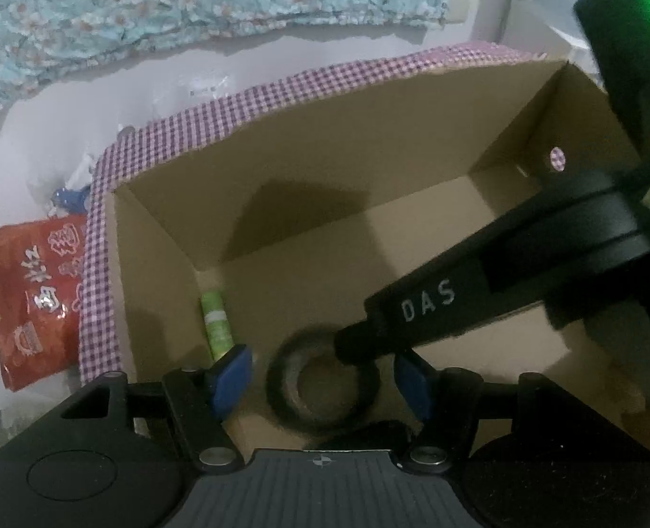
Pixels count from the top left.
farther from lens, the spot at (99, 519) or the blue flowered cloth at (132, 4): blue flowered cloth at (132, 4)
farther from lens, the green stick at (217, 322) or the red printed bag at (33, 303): red printed bag
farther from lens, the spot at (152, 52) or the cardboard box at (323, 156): spot at (152, 52)
